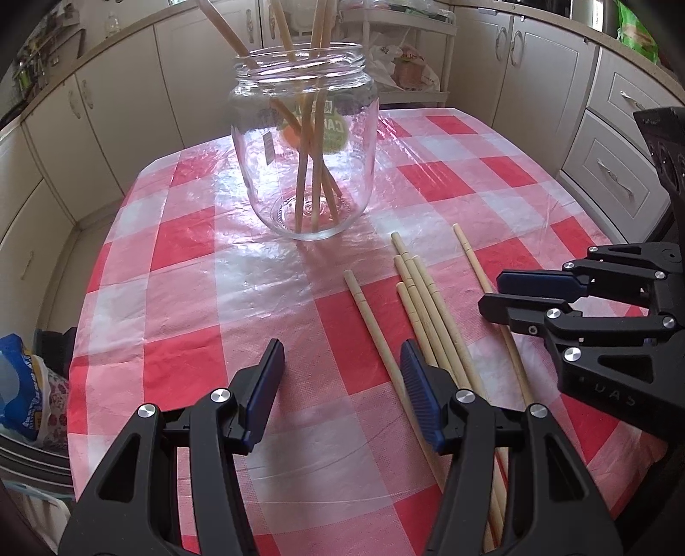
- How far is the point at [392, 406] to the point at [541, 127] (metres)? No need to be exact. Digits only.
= 0.90
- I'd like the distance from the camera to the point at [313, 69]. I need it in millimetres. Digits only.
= 87
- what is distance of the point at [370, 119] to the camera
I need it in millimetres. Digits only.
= 120
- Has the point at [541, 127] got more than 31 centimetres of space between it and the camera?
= yes
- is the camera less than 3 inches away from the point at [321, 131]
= no
